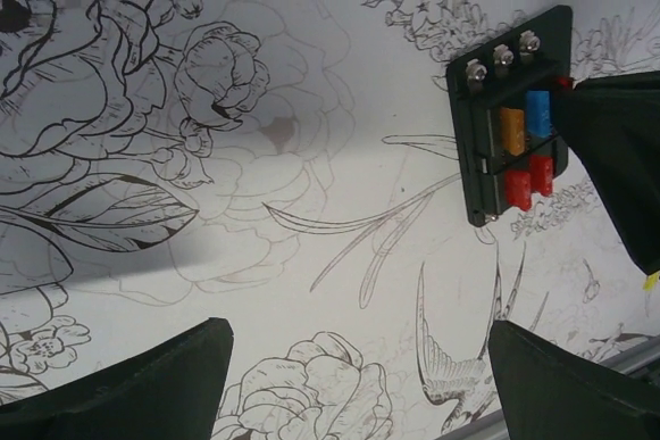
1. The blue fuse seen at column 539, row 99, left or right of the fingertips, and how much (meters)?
Right 0.078 m
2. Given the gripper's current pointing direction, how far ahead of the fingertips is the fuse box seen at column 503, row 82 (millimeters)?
99 mm
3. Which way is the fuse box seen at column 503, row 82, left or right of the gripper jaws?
Right
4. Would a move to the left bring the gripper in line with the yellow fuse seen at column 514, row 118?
No
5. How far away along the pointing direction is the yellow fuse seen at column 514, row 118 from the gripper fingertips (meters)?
0.079 m
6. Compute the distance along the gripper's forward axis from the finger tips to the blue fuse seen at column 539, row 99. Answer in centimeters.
8.8 cm
